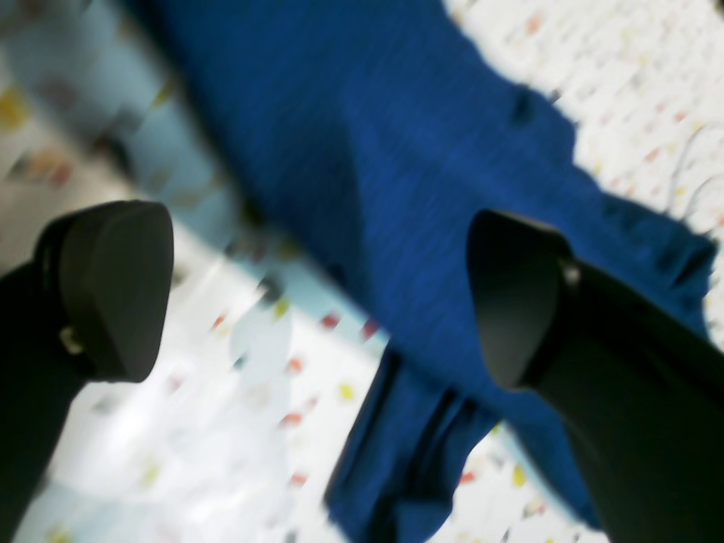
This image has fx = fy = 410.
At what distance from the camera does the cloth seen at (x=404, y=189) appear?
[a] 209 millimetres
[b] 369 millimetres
a
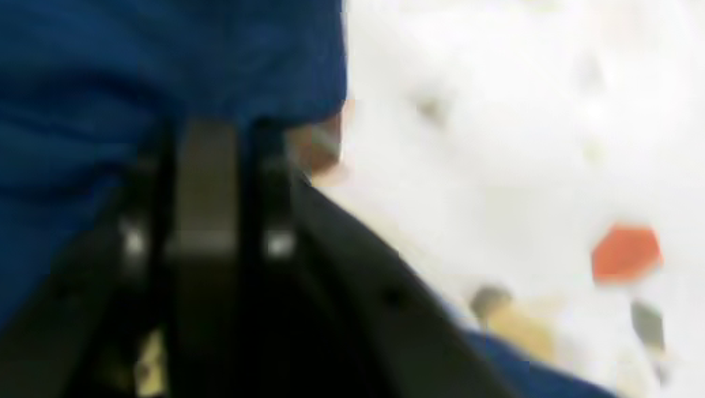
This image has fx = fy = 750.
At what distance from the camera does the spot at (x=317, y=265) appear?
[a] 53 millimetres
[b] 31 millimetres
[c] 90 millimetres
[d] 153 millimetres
c
